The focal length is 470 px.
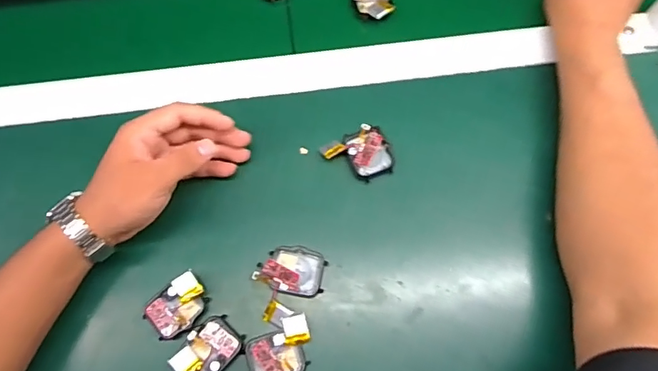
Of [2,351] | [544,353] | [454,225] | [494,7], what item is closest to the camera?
[2,351]

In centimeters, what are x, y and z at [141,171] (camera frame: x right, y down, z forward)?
(-14.0, -1.0, 34.3)

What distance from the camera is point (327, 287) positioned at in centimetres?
39.3

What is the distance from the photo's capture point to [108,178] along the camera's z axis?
1.134 feet

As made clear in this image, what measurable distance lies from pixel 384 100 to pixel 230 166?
15.5 cm

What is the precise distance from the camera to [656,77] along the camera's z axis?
0.44 m

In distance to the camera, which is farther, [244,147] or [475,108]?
[475,108]

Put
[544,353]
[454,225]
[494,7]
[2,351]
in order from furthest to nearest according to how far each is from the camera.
[494,7], [454,225], [544,353], [2,351]

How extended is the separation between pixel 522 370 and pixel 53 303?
1.211 ft

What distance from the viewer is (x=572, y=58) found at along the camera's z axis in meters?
0.41

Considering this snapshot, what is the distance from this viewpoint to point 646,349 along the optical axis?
0.28 metres

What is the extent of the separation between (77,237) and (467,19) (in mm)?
401

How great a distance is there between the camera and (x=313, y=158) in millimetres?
422

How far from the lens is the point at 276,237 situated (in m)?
0.41

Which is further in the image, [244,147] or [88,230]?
[244,147]

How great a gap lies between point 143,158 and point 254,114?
121 mm

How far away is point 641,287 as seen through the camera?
1.041 feet

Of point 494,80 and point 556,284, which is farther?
point 494,80

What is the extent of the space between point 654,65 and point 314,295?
0.37 m

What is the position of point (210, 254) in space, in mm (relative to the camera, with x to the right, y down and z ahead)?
(-103, 60, 401)

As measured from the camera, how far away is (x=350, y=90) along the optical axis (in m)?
0.44

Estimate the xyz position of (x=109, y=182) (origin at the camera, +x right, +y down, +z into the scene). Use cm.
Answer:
(-16.4, -0.2, 34.4)

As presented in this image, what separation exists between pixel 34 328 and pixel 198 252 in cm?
13.3
